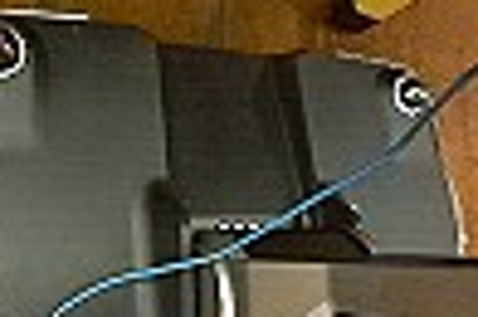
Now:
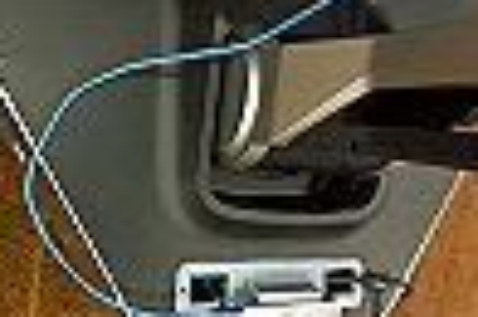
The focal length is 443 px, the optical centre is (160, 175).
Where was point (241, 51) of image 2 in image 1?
[212, 261]
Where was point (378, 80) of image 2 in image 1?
[339, 305]
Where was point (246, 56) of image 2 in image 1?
[217, 265]
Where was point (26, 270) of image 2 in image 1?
out of view
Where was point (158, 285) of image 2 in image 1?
out of view
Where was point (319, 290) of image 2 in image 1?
out of view
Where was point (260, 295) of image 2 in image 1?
out of view
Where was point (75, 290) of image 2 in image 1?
out of view
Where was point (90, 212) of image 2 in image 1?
out of view
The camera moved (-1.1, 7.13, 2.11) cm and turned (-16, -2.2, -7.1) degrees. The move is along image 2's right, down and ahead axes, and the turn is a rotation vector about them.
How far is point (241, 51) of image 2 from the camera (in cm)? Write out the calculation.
Match in image 1: (212, 261)
Lens distortion: small
Corrected for the turn = (212, 261) rotated by (16, 2.2, 7.1) degrees = (225, 143)
Disparity in y = 143 − 51 = 92 px
Pixels from centre = 143 − 175 = -32 px
Depth = (focal length × move down − pixels from centre × move ahead) / disparity = (443 × 7.13 − (-32) × 2.11) / 92 = (3158.59 − (-67.52)) / 92 = 3226.11 / 92 = 35.1 cm
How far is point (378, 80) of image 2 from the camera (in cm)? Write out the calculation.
Match in image 1: (339, 305)
Lens distortion: small
Corrected for the turn = (339, 305) rotated by (16, 2.2, 7.1) degrees = (341, 200)
Disparity in y = 200 − 80 = 120 px
Pixels from centre = 200 − 175 = 25 px
Depth = (focal length × move down − pixels from centre × move ahead) / disparity = (443 × 7.13 − 25 × 2.11) / 120 = (3158.59 − 52.75) / 120 = 3105.84 / 120 = 25.9 cm
